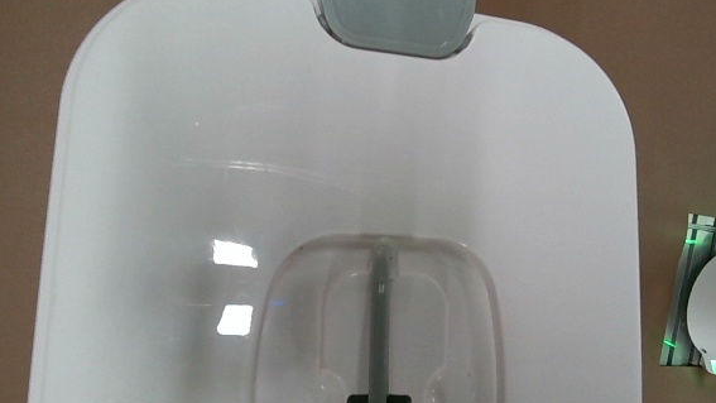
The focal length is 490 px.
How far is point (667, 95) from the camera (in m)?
0.56
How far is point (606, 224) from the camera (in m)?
0.20
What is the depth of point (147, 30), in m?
0.16
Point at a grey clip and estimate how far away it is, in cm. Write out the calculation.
Pixel: (371, 13)
Opposite edges: (320, 4), (467, 30)
Apparent size = √((467 − 320)² + (30 − 4)²) = 149 px
Real size ≈ 5.5 cm
Distance = focal length × real size / apparent size = 490 × 5.5 / 149 = 18.1 cm
